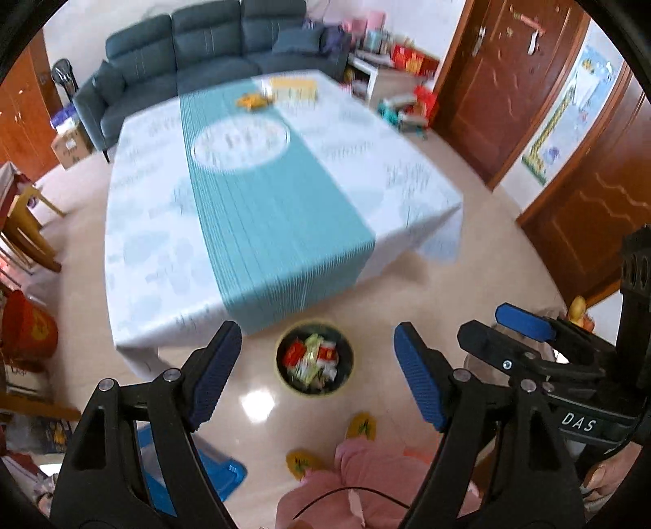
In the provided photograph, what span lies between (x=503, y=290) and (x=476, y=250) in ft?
0.972

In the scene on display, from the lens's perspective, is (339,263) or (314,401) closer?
(339,263)

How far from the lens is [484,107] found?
5.130 ft

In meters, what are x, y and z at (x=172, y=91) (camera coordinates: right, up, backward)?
(-1.043, 1.172, -1.256)

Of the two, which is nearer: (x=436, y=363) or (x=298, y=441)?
(x=436, y=363)

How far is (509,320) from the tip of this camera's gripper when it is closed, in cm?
15.7

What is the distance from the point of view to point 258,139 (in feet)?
1.622

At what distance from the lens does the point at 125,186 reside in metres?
0.401

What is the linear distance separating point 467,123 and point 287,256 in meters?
2.401

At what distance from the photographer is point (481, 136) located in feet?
5.688

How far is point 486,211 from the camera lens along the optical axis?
1.477 metres

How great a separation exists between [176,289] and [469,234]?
151.9 centimetres

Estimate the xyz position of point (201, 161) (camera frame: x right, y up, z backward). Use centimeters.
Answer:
(-24.4, 19.7, -44.8)

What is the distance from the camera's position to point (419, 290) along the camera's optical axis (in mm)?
1094

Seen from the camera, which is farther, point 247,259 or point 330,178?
point 330,178

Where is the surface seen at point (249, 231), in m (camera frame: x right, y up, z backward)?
(-0.107, 0.039, -0.368)

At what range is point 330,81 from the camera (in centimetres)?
71.2

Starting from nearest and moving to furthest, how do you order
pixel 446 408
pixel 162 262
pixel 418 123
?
1. pixel 446 408
2. pixel 162 262
3. pixel 418 123

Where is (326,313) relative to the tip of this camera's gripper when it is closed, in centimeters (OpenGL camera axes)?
(2.9, -19.5, -86.9)

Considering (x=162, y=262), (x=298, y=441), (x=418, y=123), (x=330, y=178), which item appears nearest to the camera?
(x=162, y=262)

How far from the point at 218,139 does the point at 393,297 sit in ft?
2.992

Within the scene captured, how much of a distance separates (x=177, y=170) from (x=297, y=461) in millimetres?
975

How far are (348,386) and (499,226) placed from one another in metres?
1.468

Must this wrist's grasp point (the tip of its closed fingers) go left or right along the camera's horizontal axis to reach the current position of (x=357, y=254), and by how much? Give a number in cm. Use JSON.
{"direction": "right", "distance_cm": 6.1}

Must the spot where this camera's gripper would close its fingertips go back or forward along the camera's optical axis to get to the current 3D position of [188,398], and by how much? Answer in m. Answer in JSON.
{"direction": "back", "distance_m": 0.060}

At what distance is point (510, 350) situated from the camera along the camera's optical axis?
0.096 m

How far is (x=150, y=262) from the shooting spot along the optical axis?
1.066ft
